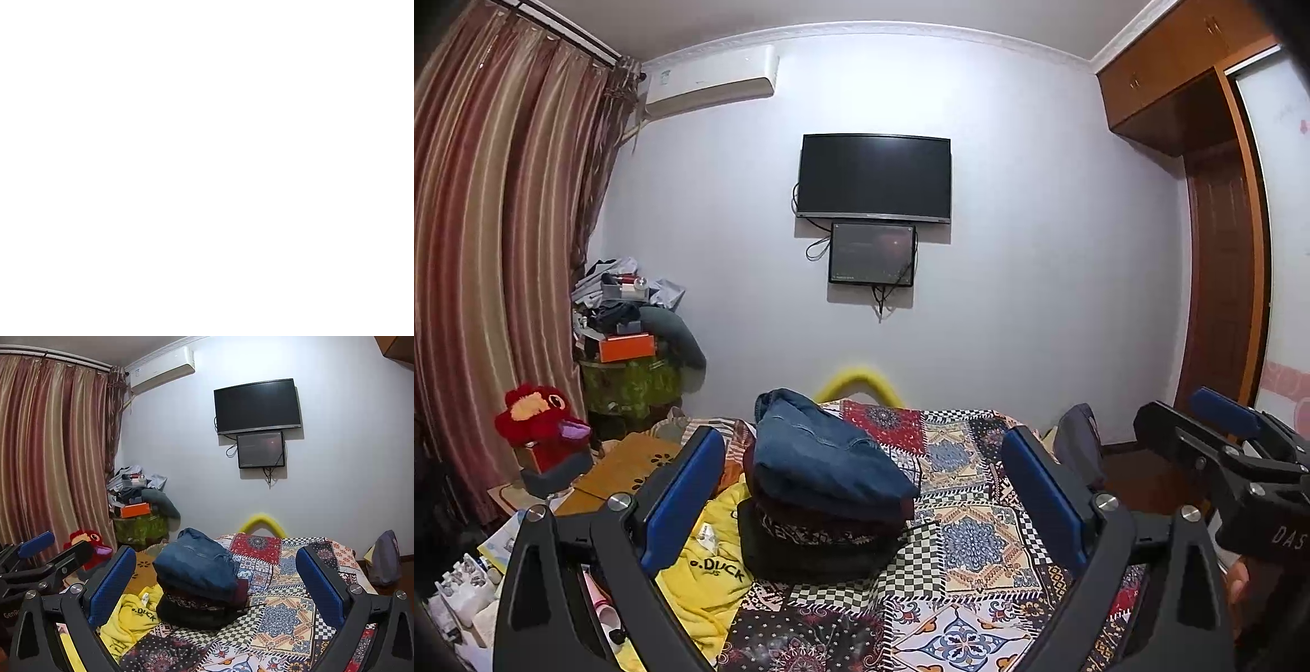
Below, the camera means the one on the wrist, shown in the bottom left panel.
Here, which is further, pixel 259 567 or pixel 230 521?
pixel 230 521

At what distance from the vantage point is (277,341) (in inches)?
44.49

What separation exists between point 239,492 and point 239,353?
4.313ft

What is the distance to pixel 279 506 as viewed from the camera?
149.6 centimetres

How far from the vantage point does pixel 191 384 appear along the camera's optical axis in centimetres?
156.0

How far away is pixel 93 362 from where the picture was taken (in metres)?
1.38

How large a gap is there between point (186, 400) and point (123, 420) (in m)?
0.89

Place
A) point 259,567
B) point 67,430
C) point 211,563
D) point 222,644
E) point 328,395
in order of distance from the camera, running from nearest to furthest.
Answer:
1. point 222,644
2. point 211,563
3. point 259,567
4. point 328,395
5. point 67,430

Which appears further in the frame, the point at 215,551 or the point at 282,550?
the point at 282,550

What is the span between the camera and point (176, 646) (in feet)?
1.35

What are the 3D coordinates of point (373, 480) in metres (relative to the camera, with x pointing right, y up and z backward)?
(1.346, 0.180, -1.084)

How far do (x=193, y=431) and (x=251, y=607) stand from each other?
153.7cm

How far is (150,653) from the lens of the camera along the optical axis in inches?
14.84

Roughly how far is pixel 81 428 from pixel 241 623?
1950 mm

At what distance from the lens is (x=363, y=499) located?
1.16 metres

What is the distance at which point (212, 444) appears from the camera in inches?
63.82

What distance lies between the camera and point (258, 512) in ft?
5.19

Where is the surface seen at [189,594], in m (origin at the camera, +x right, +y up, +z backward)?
(-0.051, -0.252, -0.483)

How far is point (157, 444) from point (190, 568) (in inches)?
64.65

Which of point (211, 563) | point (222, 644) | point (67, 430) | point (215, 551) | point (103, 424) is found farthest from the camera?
point (103, 424)

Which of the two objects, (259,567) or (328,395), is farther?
(328,395)

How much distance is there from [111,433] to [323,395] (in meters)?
2.11

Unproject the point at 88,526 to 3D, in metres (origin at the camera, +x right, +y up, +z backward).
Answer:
(-1.130, -0.226, -1.557)
